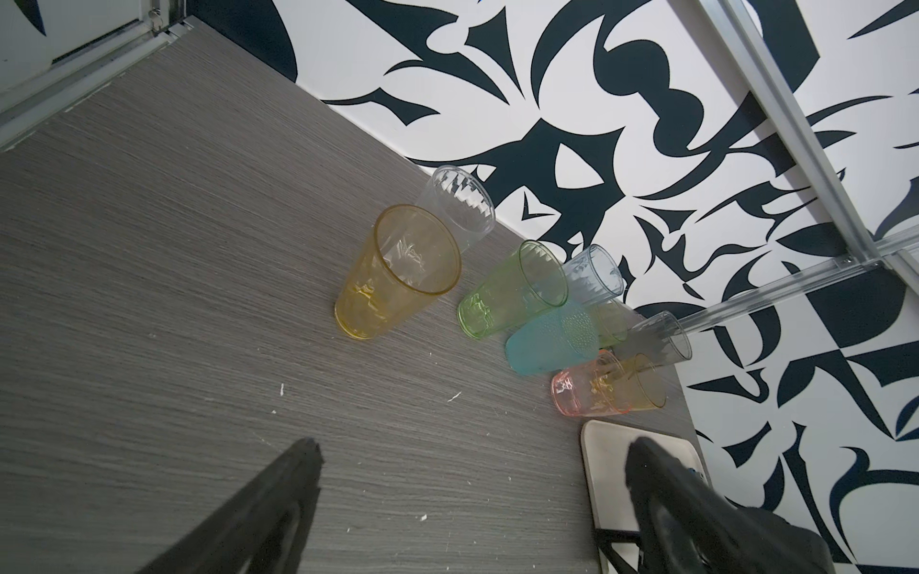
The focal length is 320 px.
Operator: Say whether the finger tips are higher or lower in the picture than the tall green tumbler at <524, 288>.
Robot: In the picture, the finger tips appear lower than the tall green tumbler at <524, 288>.
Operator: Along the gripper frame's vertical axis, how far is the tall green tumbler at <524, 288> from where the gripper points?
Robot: The gripper's vertical error to the tall green tumbler at <524, 288>, expressed in its own frame, is 3.1 inches down.
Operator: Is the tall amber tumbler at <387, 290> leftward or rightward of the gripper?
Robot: For the tall amber tumbler at <387, 290>, it's left.
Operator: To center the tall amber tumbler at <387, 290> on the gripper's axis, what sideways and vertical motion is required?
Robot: Move the gripper 2.5 inches to the left and 1.5 inches down.
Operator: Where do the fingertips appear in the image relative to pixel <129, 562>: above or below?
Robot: In the image, the fingertips are above pixel <129, 562>.
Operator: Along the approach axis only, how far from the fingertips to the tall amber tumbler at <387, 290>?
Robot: It's 6.5 inches.
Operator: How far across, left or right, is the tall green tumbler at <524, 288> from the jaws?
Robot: It comes to 2.4 inches to the right.
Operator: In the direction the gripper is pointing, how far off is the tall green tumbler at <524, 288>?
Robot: Around 9.5 inches forward.
